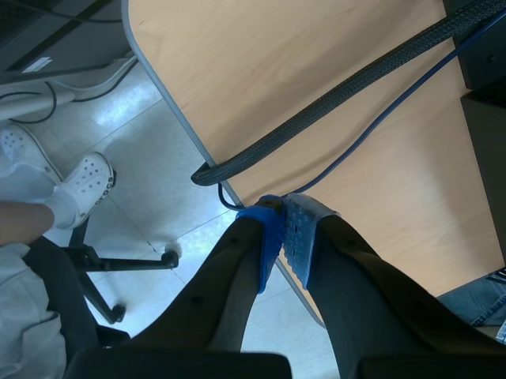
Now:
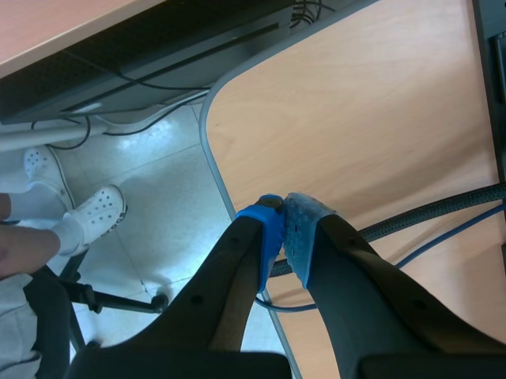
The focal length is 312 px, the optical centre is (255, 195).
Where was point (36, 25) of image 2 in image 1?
out of view
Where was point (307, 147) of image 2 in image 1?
[240, 28]
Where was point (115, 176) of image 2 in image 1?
[97, 143]
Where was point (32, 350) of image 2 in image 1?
[48, 310]
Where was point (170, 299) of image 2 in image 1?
[179, 254]
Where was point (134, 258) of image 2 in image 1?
[135, 221]
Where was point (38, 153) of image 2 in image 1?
[12, 134]
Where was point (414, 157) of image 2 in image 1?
[355, 16]
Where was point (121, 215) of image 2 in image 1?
[110, 180]
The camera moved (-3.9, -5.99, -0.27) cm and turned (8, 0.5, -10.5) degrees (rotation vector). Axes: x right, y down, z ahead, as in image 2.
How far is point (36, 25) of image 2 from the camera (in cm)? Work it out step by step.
Same point in image 1: out of view, so can't triangulate
Depth ~ 27.1 cm
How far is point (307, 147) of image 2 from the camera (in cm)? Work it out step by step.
Same point in image 1: (240, 28)
Lens distortion: small
Without the rotation = (240, 28) rotated by (-8, -0.5, 10.5) degrees = (263, 80)
Parallax in y = 80 - 147 = -67 px
Pixels from centre = 80 - 195 = -115 px
Depth = (focal length * move down - pixels from centre * move ahead) / parallax = (312 * (-5.99) - (-115) * (-0.27)) / (-67) = (-1868.88 - 31.05) / (-67) = -1899.93 / (-67) = 28.4 cm
